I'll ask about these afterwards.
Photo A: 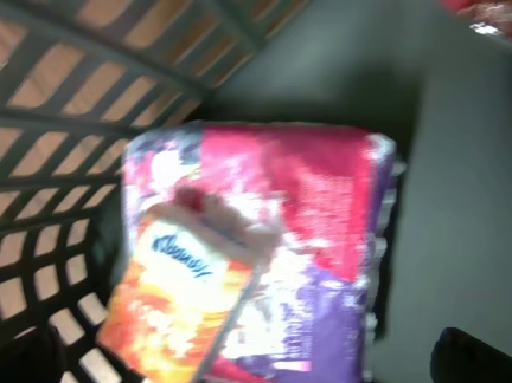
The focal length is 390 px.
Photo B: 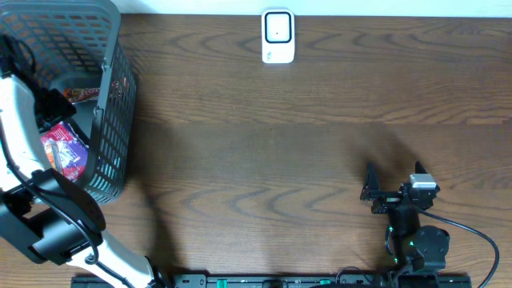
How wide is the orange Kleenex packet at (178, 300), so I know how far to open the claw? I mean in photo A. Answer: The orange Kleenex packet at (178, 300) has a width of 2.0 inches.
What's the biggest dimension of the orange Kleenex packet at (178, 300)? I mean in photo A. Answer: In the real world, the longest dimension of the orange Kleenex packet at (178, 300) is about 2.9 inches.
